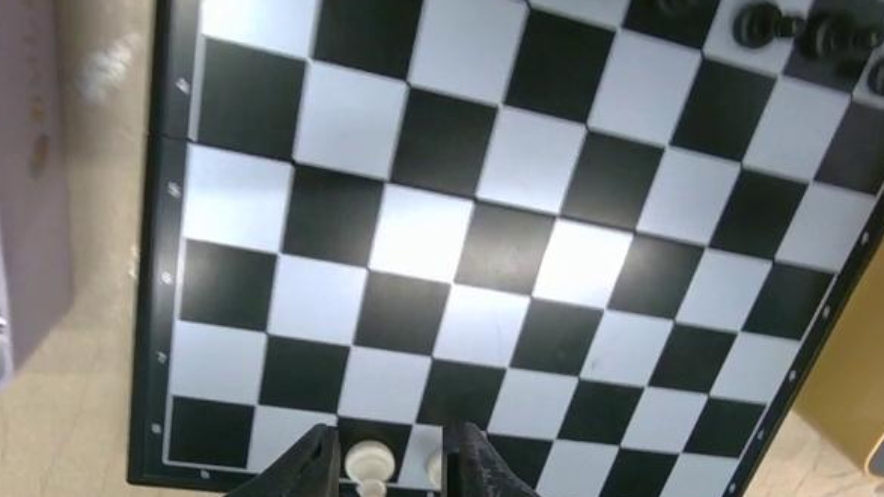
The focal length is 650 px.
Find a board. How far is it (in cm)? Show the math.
Location: (518, 205)
Edge pixels: (146, 202), (871, 249)
Span in the image = sqrt((871 - 146)^2 + (249 - 202)^2) = 727 px
True span ≈ 27.6 cm
Distance = focal length * true span / span in the image = 650 * 27.6 / 727 = 24.7 cm
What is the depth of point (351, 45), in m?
0.199
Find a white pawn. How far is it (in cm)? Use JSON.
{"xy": [368, 461], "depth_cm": 26.0}
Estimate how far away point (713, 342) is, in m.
0.270
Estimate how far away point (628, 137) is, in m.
0.225
